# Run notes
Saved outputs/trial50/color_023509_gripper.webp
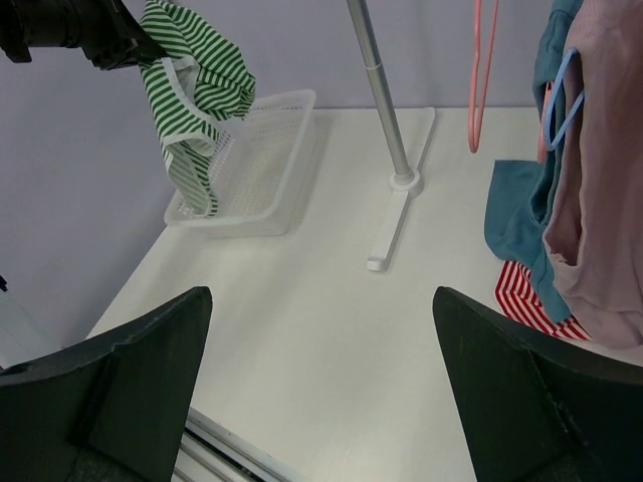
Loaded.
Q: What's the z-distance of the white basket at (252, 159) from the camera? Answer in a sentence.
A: The camera's distance to the white basket at (252, 159) comes out to 93.5 cm.
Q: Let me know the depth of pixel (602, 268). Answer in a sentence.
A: The depth of pixel (602, 268) is 41.3 cm.
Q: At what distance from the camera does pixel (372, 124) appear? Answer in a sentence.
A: The camera is separated from pixel (372, 124) by 84.8 cm.
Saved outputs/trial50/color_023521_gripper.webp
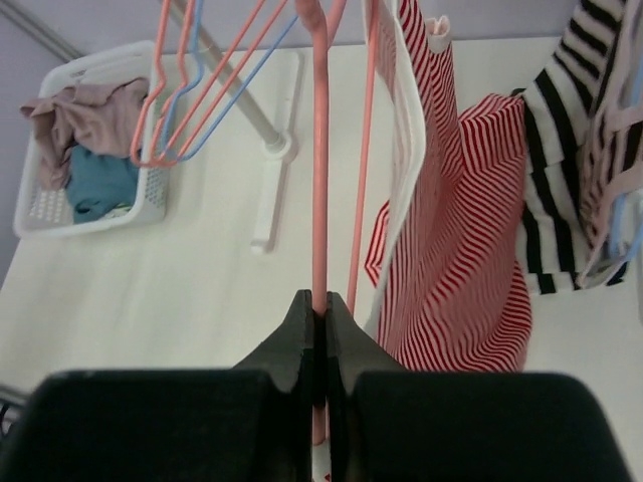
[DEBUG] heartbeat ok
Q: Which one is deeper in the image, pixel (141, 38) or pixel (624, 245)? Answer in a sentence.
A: Between pixel (624, 245) and pixel (141, 38), the object deeper in the scene is pixel (141, 38).
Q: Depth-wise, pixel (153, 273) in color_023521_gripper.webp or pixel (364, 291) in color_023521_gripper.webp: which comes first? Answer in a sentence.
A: Weighing pixel (153, 273) in color_023521_gripper.webp against pixel (364, 291) in color_023521_gripper.webp for camera distance, the nearer is pixel (364, 291) in color_023521_gripper.webp.
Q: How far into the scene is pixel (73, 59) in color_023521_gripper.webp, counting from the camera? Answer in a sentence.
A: Looking through the camera, pixel (73, 59) in color_023521_gripper.webp is about 87.8 cm away.
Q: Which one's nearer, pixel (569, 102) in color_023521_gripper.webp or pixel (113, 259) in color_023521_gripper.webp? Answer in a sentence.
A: Pixel (569, 102) in color_023521_gripper.webp and pixel (113, 259) in color_023521_gripper.webp differ in depth, and the closer of them is pixel (569, 102) in color_023521_gripper.webp.
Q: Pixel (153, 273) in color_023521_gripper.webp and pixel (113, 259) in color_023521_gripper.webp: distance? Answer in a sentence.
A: Going straight from pixel (153, 273) in color_023521_gripper.webp to pixel (113, 259) in color_023521_gripper.webp covers 10.0 cm.
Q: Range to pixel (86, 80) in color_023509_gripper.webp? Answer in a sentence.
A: The estimated depth of pixel (86, 80) in color_023509_gripper.webp from the camera is 77.0 cm.
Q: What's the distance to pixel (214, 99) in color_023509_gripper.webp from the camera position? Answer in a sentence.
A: Pixel (214, 99) in color_023509_gripper.webp is at a depth of 60.1 cm.
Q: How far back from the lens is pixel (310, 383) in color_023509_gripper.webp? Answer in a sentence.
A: The distance from the camera to pixel (310, 383) in color_023509_gripper.webp is 57.2 cm.
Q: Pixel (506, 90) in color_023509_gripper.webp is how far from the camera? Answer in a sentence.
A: The image puts pixel (506, 90) in color_023509_gripper.webp at a depth of 70.6 cm.
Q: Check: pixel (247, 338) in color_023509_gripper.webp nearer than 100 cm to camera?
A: Yes
